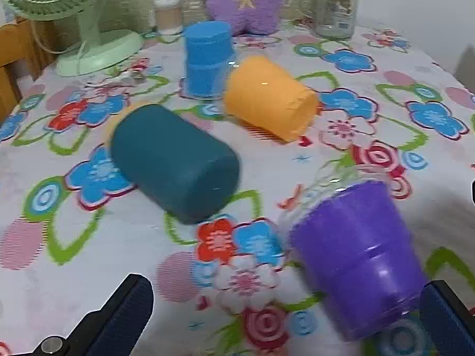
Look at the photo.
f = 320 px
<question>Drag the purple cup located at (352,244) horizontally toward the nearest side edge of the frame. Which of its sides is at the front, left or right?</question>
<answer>right</answer>
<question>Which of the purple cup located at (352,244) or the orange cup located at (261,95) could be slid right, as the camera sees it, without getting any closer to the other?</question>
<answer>the purple cup</answer>
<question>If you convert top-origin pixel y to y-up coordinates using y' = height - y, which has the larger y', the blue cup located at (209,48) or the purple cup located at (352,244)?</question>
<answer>the blue cup</answer>
